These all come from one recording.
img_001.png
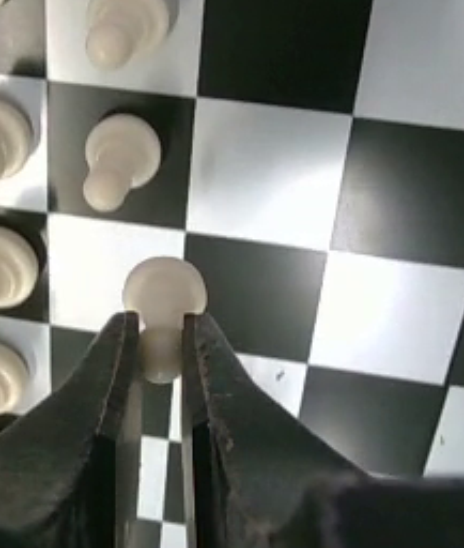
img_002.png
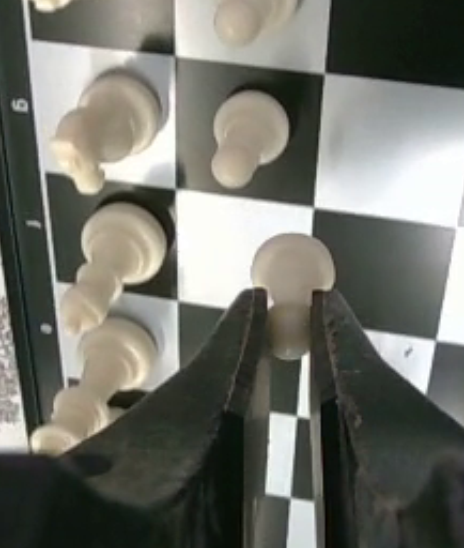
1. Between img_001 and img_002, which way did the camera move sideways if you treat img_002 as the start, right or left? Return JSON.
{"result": "right"}
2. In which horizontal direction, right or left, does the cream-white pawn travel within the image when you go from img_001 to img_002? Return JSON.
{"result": "right"}
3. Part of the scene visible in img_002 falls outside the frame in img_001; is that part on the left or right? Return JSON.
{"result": "left"}
